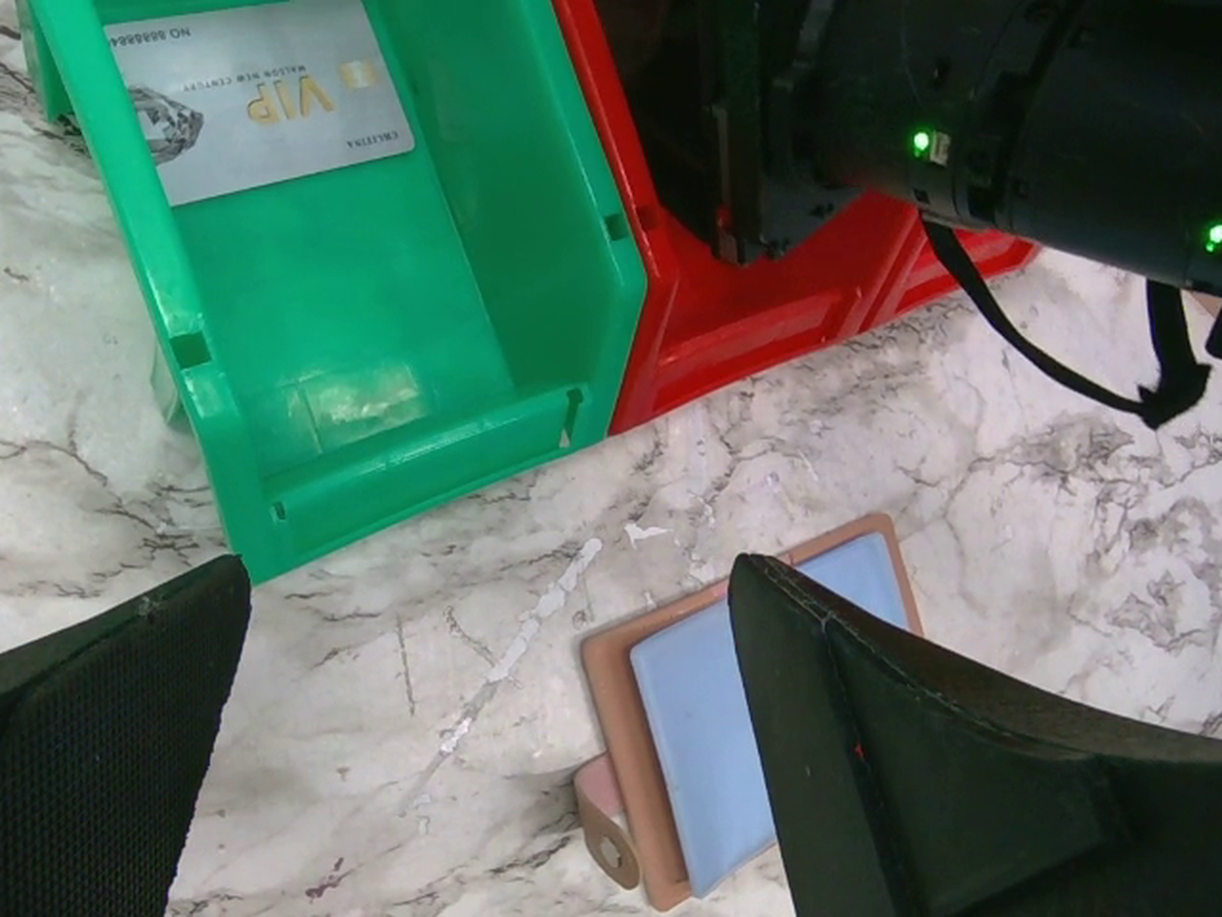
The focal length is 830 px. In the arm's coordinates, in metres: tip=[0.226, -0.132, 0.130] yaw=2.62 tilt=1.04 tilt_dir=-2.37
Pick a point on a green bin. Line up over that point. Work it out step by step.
Green bin: at (394, 297)
Where the gripper would land: (337, 565)
Offset right in the image ≈ 0.015 m
Offset up in the image ≈ 0.086 m
Image right, in the arm's axes = (cos(yaw), sin(yaw)) = (cos(2.62), sin(2.62)) = (-0.867, 0.498)
Image up, in the arm's axes = (-sin(yaw), cos(yaw)) = (-0.498, -0.867)
Move = offset right · image right + offset up · image up = 0.015 · (-0.867, 0.498) + 0.086 · (-0.498, -0.867) = (-0.056, -0.067) m
New position = tip + move = (0.226, -0.132) + (-0.056, -0.067) = (0.170, -0.199) m
Distance to move = √((-0.056)² + (-0.067)²) = 0.087 m
Lined up to begin with (within 0.02 m)? 0.087 ≥ 0.02, so no
